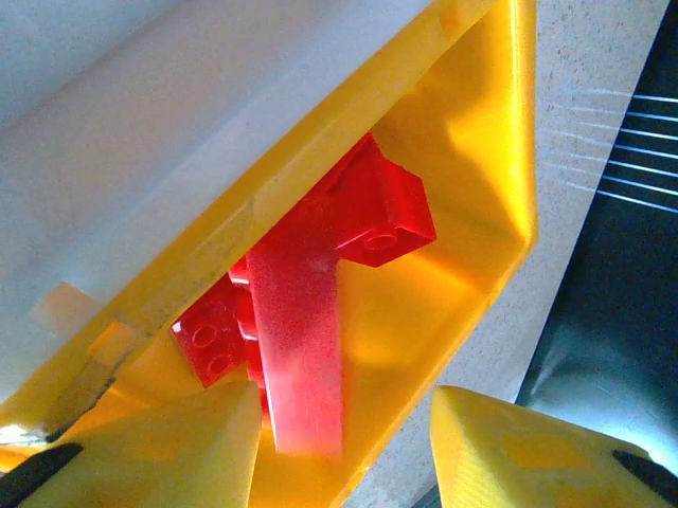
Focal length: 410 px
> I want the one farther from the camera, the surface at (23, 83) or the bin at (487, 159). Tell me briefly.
The bin at (487, 159), by depth.
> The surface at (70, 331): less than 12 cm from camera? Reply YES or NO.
YES
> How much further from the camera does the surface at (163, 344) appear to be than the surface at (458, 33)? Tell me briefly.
About 6.2 cm further away.
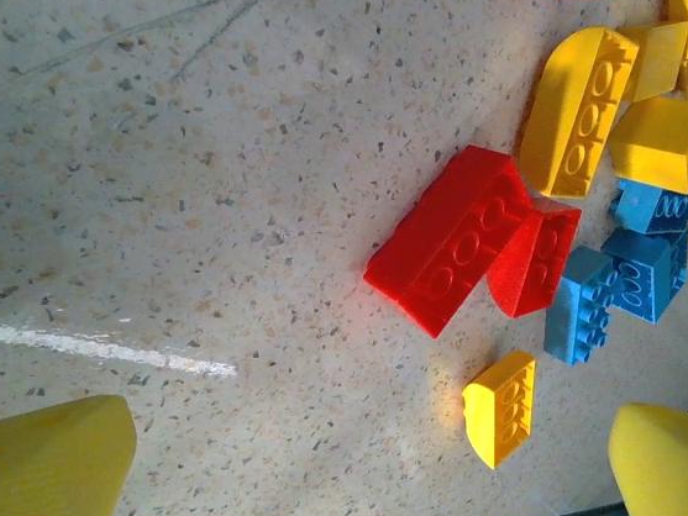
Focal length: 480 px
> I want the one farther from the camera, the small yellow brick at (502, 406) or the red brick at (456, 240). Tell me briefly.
The small yellow brick, by depth.
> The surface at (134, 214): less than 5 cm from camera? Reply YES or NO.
NO
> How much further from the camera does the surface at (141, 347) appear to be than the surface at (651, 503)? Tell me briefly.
About 5.6 cm further away.
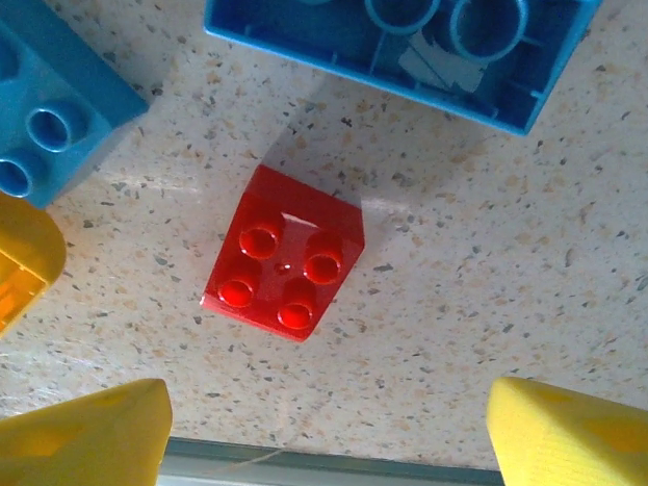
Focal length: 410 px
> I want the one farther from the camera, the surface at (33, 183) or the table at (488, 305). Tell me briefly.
The table at (488, 305), by depth.
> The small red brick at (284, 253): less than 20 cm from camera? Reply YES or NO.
YES
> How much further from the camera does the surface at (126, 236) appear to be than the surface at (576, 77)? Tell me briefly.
About 2.6 cm further away.
